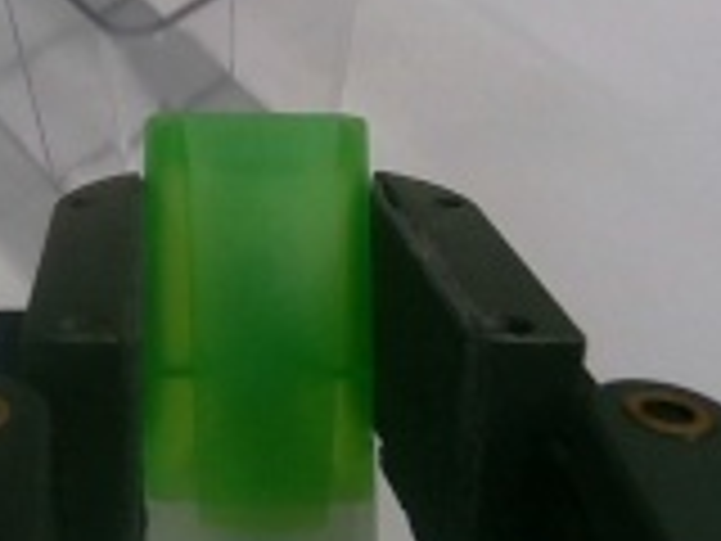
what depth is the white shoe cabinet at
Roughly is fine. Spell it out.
Can't see any white shoe cabinet.
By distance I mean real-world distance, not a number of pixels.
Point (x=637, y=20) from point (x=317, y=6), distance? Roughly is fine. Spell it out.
Thirteen centimetres.
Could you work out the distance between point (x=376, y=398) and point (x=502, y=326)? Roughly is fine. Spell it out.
Two centimetres.
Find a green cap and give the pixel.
(x=254, y=308)
